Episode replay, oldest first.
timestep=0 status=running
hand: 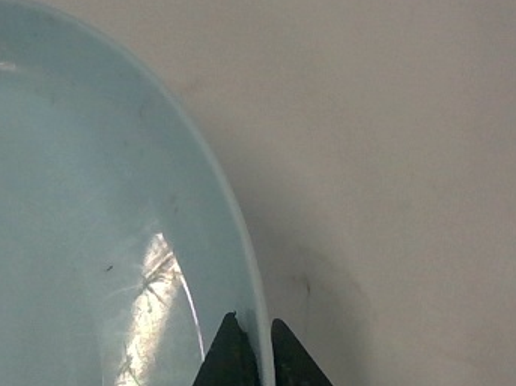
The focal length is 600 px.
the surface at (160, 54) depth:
16.5 cm
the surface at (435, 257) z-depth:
14.1 cm
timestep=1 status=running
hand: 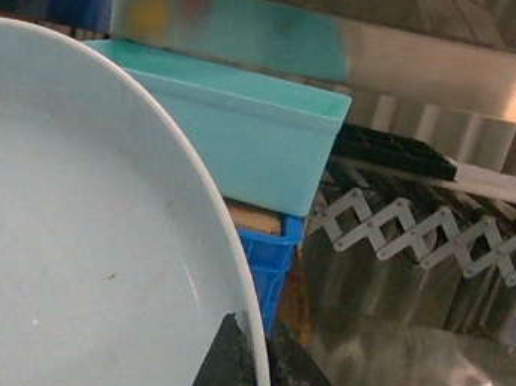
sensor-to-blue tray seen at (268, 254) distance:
56.6 cm
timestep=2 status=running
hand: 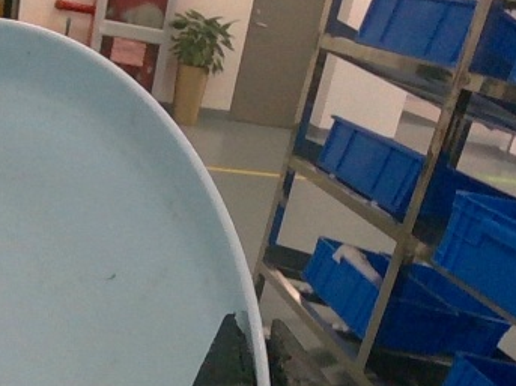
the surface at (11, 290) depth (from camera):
12.8 cm
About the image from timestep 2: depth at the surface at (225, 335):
8.7 cm
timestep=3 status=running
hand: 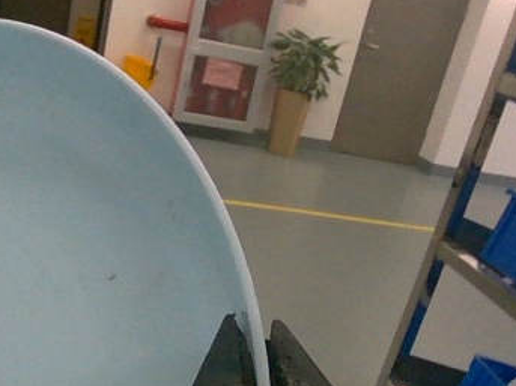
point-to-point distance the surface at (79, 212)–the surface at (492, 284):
137.2 cm
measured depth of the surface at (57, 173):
13.3 cm
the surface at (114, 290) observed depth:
12.1 cm
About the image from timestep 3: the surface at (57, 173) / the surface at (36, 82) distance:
2.1 cm
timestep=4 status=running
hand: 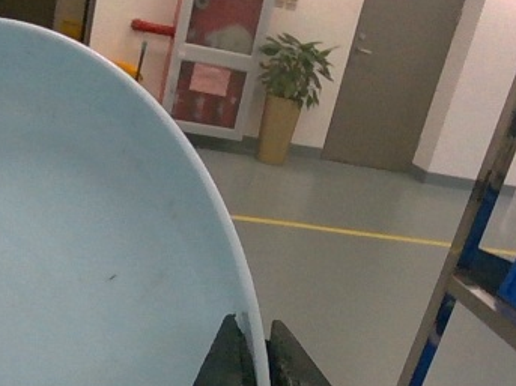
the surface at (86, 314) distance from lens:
12.0 cm
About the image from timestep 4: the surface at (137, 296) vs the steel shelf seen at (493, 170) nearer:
The surface at (137, 296)
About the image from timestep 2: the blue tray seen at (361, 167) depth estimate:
193.4 cm
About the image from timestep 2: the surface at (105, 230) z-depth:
12.4 cm
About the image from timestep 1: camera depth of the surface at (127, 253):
11.8 cm
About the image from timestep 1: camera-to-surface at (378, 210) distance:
154.6 cm
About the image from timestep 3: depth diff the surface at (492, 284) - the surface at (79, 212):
124.2 cm
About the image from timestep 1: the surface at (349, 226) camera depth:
157.7 cm
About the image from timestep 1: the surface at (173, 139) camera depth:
10.2 cm
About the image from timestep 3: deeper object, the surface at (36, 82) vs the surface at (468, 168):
The surface at (468, 168)
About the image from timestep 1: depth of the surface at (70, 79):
12.1 cm
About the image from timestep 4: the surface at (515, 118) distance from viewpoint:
127.4 cm
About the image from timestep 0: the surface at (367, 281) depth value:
13.8 cm
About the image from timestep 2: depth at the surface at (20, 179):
13.5 cm
